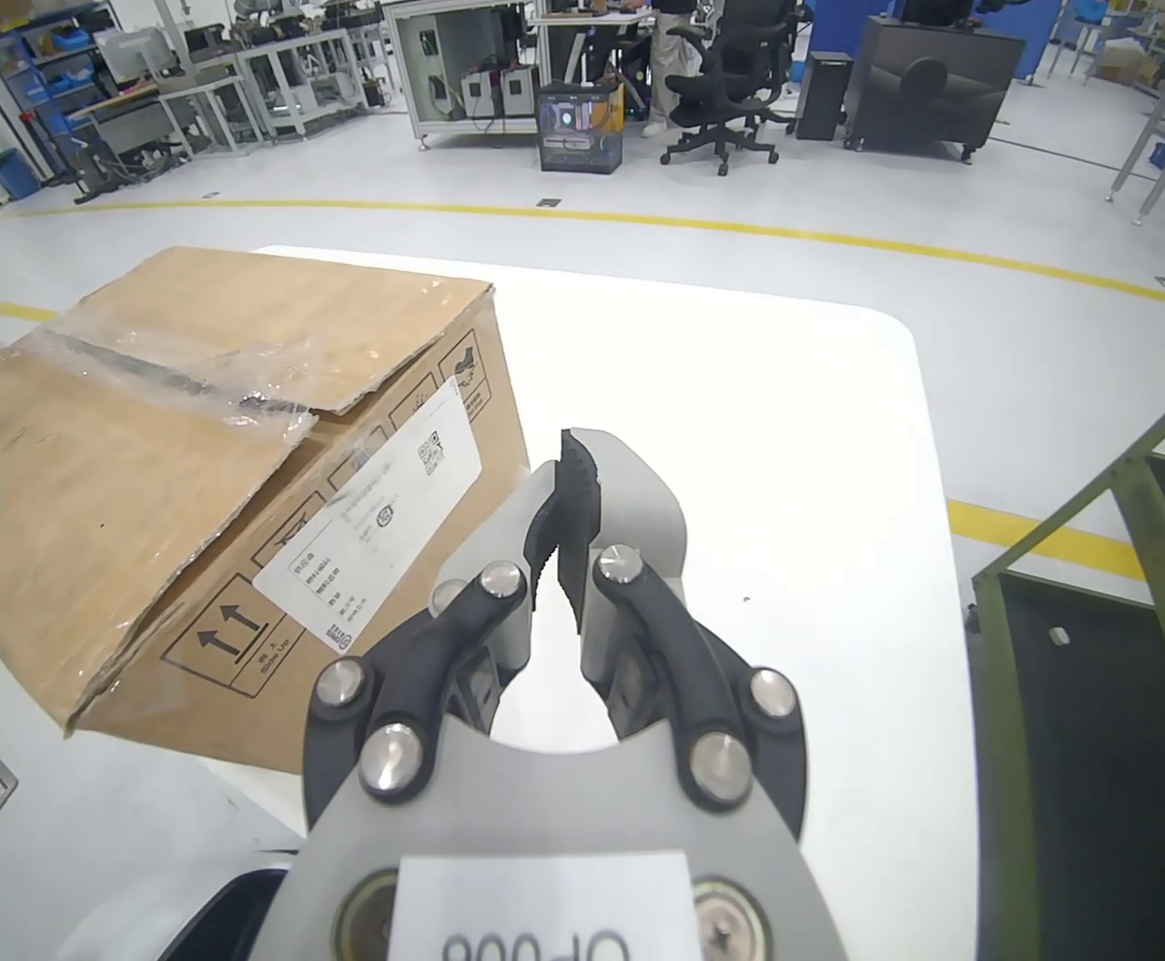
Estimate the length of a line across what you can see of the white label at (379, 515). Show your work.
Real size: about 12.0 cm
Edge pixels: (296, 619), (465, 411)
Size in the image = sqrt((465 - 296)^2 + (619 - 411)^2) = 268 px
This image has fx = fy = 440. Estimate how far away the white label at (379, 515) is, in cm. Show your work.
Distance from the camera = focal length * real size / size in the image = 440 * 12.0 / 268 = 19.7 cm
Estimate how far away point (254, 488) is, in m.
0.145
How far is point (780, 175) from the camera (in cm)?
227.3
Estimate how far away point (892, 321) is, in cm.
44.4
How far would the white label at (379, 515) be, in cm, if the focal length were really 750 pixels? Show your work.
Distance from the camera = focal length * real size / size in the image = 750 * 12.0 / 268 = 33.6 cm
